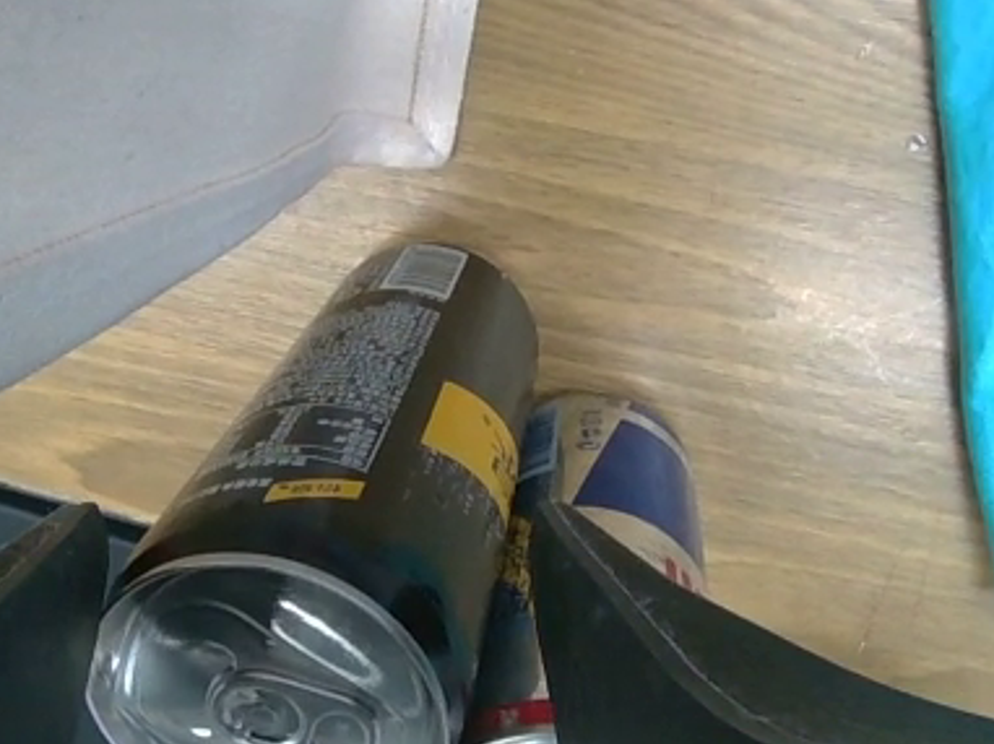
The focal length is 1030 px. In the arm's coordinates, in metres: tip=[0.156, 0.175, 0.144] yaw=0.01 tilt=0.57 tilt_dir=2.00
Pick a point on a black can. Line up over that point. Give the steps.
Black can: at (349, 469)
Where the gripper would land: (313, 530)
Offset right in the image: about 0.003 m
Offset up in the image: about 0.004 m
Image right, in the arm's axes = (cos(yaw), sin(yaw)) = (cos(0.01), sin(0.01)) = (1.000, 0.010)
Image up, in the arm's axes = (-sin(yaw), cos(yaw)) = (-0.010, 1.000)
Move = offset right * image right + offset up * image up = 0.003 * (1.000, 0.010) + 0.004 * (-0.010, 1.000) = (0.003, 0.004) m
Goal = tip + move = (0.156, 0.175) + (0.003, 0.004) = (0.159, 0.179) m
Length of the move = sqrt(0.003^2 + 0.004^2) = 0.005 m
Lined up before the move (within 0.02 m)? 0.005 < 0.02, so yes
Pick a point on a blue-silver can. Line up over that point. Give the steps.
Blue-silver can: at (623, 495)
Where the gripper would land: (313, 530)
Offset right in the image: about 0.045 m
Offset up in the image: about -0.024 m, after correcting for the viewing angle (in raw pixels, the point is above the landing spot)
Image right, in the arm's axes = (cos(yaw), sin(yaw)) = (cos(0.01), sin(0.01)) = (1.000, 0.010)
Image up, in the arm's axes = (-sin(yaw), cos(yaw)) = (-0.010, 1.000)
Move = offset right * image right + offset up * image up = 0.045 * (1.000, 0.010) + (-0.024) * (-0.010, 1.000) = (0.045, -0.024) m
Goal = tip + move = (0.156, 0.175) + (0.045, -0.024) = (0.201, 0.151) m
Length of the move = sqrt(0.045^2 + (-0.024)^2) = 0.051 m
Lined up before the move (within 0.02 m)? 0.051 >= 0.02, so no
